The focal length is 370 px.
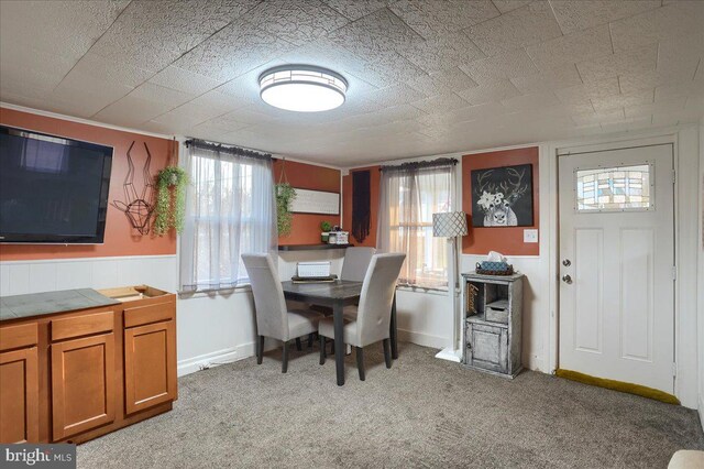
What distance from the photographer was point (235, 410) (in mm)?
2650

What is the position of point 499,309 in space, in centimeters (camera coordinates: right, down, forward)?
(136, 69, 339)

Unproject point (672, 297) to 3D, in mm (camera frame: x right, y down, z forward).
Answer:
(2529, 499, 2904)

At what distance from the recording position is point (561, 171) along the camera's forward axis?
3395 mm

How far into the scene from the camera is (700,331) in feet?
8.79

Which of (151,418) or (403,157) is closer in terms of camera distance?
(151,418)

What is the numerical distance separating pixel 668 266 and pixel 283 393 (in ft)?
10.5

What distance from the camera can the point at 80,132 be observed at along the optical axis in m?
2.76

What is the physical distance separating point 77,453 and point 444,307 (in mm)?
3303

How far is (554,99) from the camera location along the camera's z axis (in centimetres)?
229

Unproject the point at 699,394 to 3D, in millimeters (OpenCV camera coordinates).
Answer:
(2518, 1161, 2672)

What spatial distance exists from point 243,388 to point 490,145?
10.4 feet

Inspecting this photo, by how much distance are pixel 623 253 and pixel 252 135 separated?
10.9ft

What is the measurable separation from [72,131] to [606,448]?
4164 millimetres

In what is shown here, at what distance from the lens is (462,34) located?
5.02 ft

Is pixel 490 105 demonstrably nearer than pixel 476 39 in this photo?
No

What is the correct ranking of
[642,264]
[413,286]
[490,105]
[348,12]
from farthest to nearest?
1. [413,286]
2. [642,264]
3. [490,105]
4. [348,12]

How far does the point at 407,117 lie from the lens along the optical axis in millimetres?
2686

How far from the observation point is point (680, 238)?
2850mm

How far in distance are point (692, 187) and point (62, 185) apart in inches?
180

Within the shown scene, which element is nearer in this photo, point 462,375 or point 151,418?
point 151,418

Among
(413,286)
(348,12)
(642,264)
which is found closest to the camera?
(348,12)

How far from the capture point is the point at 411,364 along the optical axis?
357 centimetres
